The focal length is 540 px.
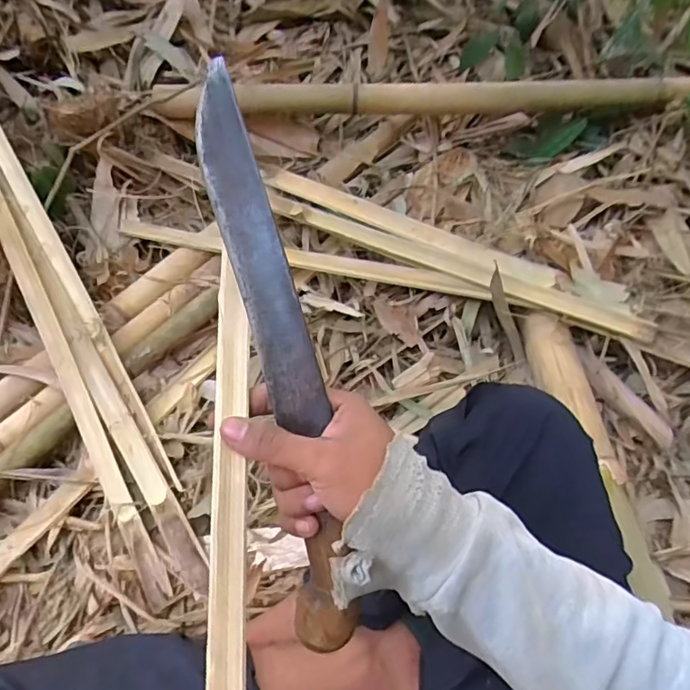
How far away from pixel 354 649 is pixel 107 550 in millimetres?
335

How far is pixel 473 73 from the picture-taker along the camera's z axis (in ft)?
3.715

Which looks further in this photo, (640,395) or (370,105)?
(370,105)

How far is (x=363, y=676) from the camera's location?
483 mm

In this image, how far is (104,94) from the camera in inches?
34.42

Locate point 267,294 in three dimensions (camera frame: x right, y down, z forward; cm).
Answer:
(-4.6, -3.0, 32.4)

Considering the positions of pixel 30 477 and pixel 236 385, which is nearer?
pixel 236 385

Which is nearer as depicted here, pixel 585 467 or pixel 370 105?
pixel 585 467

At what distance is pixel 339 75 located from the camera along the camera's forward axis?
1.122 metres

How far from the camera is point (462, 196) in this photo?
929 millimetres

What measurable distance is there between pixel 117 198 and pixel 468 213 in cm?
59.6

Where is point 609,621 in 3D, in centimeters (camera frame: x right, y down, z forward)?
(14.2, 14.8, 29.1)

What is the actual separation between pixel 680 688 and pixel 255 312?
30.1 cm

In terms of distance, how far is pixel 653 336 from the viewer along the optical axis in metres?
0.688

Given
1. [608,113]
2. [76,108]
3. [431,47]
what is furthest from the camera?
[431,47]

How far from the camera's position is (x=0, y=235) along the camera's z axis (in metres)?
0.803

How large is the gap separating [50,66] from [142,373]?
0.664 meters

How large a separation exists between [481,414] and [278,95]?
757 millimetres

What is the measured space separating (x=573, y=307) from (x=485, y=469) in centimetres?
34.3

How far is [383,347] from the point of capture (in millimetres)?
795

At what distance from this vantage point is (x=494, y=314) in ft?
2.571

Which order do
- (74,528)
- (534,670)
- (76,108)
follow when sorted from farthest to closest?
(76,108) > (74,528) > (534,670)

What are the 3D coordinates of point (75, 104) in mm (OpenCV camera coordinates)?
(-427, -381, 859)
